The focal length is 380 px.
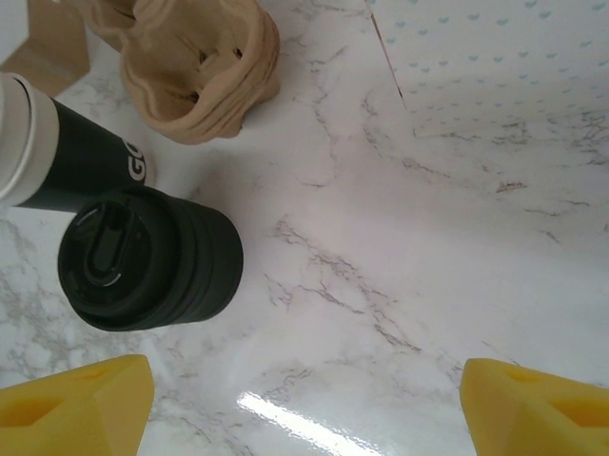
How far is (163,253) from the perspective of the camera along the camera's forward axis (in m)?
0.211

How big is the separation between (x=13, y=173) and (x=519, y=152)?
29.6cm

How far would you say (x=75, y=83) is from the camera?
393mm

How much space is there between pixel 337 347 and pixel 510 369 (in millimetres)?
162

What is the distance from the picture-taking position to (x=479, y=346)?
0.668 feet

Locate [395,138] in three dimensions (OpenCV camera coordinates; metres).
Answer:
(0.058, -0.060, 0.240)

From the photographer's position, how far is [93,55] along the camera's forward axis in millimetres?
387

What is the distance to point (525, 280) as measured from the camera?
19.9 cm

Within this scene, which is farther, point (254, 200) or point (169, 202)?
point (254, 200)

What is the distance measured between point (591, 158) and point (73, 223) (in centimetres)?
29.6

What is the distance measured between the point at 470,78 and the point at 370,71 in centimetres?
10.4

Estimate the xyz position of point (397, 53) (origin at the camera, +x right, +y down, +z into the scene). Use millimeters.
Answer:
(38, -72, 151)

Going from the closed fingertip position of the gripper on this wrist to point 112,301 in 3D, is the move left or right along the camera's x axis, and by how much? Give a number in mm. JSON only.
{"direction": "left", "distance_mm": 108}

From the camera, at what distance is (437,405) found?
20.8cm

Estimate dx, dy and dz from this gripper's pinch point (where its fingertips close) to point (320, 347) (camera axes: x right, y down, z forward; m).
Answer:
(0.010, 0.039, 0.148)

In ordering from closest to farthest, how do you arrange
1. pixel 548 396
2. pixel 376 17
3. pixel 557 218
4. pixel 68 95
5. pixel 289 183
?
pixel 548 396 → pixel 376 17 → pixel 557 218 → pixel 289 183 → pixel 68 95

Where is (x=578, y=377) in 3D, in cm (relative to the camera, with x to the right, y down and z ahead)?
(13.6, 7.3, 18.4)

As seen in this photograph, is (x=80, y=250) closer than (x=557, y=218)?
No

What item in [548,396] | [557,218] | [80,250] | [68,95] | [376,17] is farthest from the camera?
[68,95]

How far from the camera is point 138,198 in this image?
21.6 cm

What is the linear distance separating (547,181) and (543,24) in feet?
0.328

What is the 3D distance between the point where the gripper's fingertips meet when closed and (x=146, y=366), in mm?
40

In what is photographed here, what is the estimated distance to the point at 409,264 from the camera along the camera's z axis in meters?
0.225

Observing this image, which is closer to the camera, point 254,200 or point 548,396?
point 548,396

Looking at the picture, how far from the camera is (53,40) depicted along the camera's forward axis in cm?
35.6

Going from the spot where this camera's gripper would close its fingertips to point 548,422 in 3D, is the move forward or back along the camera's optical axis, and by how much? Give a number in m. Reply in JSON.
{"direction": "back", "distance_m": 0.031}

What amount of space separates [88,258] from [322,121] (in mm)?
174
